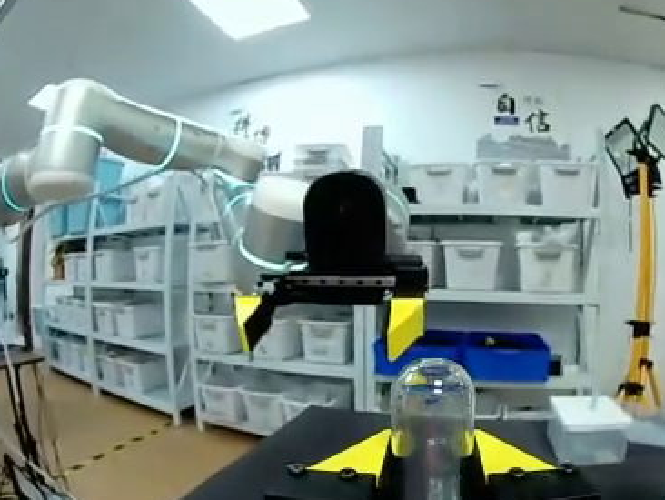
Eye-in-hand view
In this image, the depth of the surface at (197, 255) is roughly 2250mm.
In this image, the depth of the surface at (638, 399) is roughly 1201mm.
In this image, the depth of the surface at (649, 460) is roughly 327mm.
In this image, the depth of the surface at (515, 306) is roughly 2099mm.
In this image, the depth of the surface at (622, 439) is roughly 350mm.
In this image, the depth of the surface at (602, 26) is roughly 1654mm.
